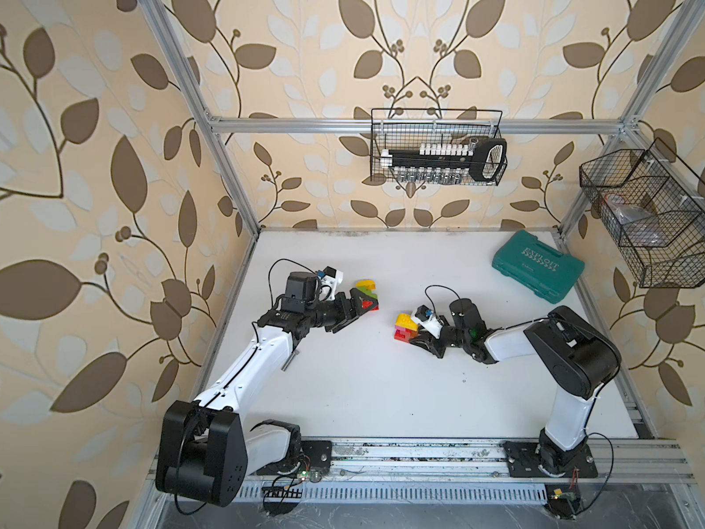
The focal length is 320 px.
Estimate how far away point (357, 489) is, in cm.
72.0
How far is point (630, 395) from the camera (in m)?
0.894
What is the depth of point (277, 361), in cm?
55.7
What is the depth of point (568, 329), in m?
0.575
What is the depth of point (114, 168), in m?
0.639
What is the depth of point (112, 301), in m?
0.644
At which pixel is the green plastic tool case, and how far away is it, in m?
(549, 273), 1.050 m
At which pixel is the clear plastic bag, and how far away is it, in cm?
(623, 212), 73.9 cm
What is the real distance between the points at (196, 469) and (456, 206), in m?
1.024
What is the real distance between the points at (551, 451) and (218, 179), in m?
1.162
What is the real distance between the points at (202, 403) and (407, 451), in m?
0.515
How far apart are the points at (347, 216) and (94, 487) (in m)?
0.937
